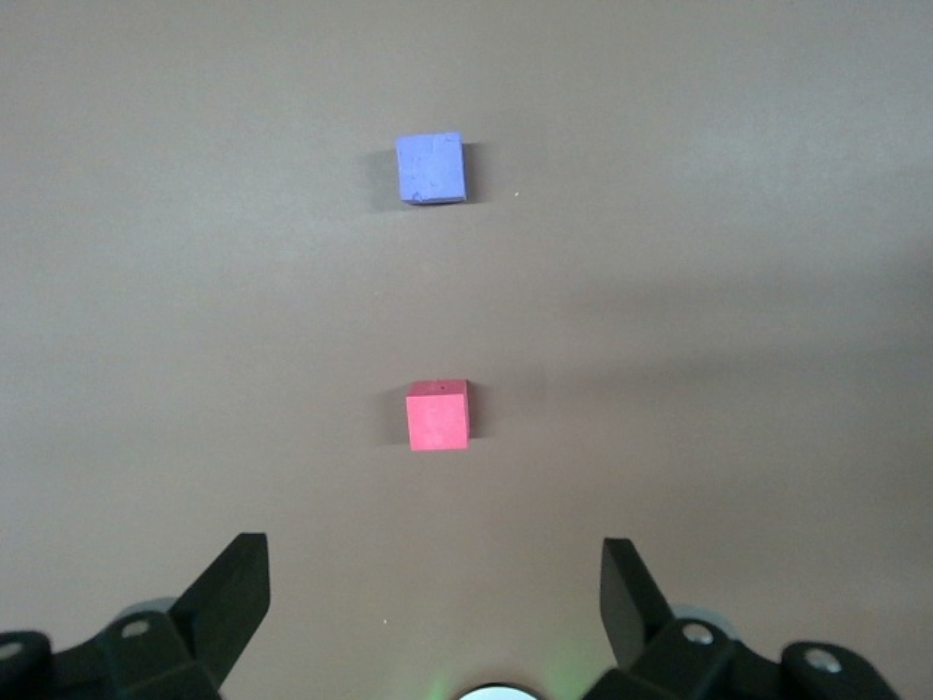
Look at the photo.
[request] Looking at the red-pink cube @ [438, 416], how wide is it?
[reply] 6.3 cm
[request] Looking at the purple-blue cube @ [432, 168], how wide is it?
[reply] 6.3 cm
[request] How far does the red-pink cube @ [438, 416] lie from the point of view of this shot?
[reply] 58.1 cm
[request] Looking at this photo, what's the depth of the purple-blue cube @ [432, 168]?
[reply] 53.4 cm
